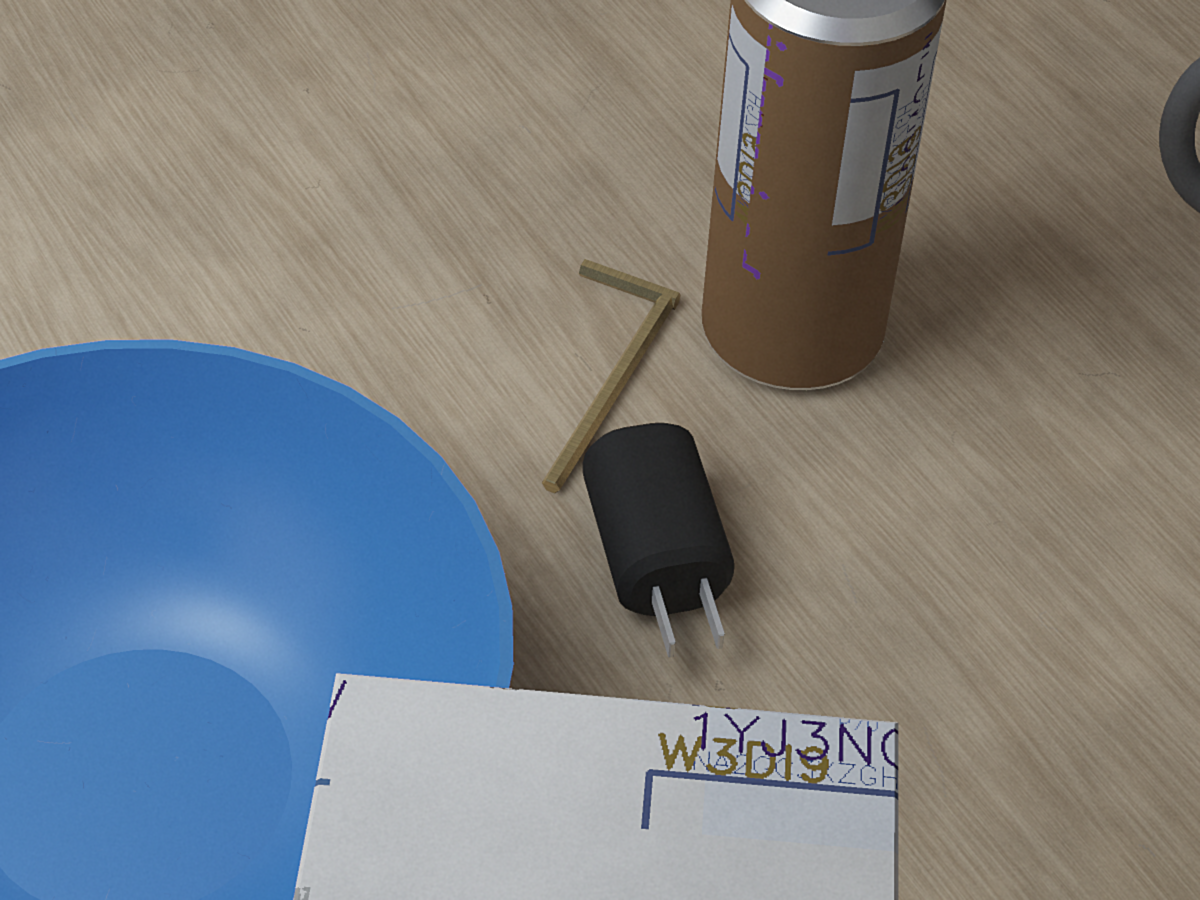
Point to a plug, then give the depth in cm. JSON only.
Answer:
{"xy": [659, 524], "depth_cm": 58.8}

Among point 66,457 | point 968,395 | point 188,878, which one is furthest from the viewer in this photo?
point 968,395

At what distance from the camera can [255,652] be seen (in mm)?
585

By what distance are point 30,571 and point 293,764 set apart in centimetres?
8.6

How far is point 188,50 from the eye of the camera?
2.428ft

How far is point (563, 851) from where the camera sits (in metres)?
0.374

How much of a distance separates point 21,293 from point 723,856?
14.47 inches

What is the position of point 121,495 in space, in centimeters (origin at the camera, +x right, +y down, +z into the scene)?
(-12.2, 1.2, 59.1)

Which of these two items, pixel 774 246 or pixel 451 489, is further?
pixel 774 246

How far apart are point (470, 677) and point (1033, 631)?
0.158m

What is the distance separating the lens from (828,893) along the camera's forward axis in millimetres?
370

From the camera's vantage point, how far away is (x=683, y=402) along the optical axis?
651mm

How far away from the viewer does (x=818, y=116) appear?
0.571 meters

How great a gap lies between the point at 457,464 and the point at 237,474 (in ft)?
0.230

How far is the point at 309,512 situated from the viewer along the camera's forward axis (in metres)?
0.584

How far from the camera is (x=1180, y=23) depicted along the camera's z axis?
764 millimetres

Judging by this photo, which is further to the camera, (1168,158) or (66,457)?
(1168,158)

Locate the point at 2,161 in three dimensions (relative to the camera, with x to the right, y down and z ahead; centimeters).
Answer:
(-18.2, -8.8, 70.5)
